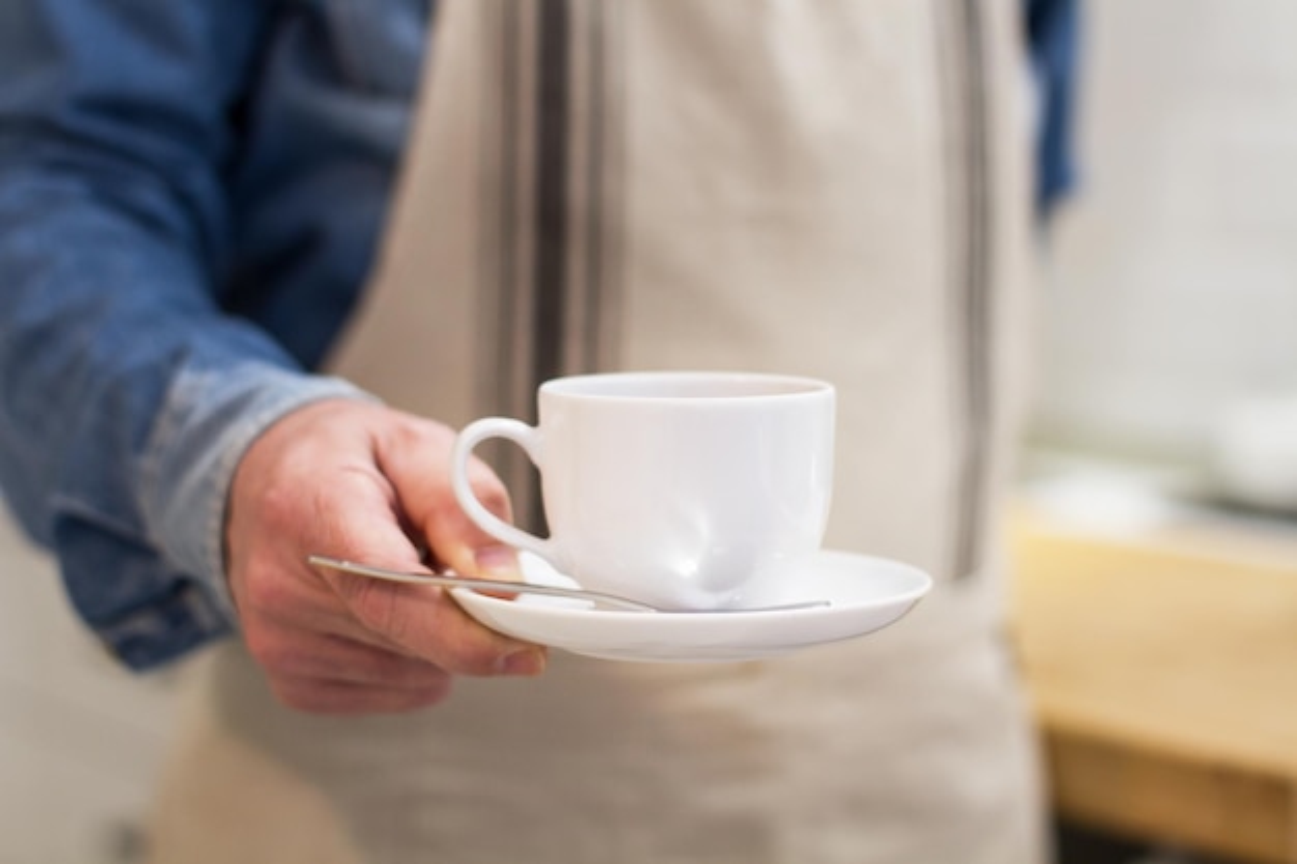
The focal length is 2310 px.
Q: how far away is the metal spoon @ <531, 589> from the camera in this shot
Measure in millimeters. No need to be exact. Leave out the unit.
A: 650
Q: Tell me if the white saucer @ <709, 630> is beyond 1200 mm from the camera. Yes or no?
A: No.
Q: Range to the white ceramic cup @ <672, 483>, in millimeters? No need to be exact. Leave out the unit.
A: 661
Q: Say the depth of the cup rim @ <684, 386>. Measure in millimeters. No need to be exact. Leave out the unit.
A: 708
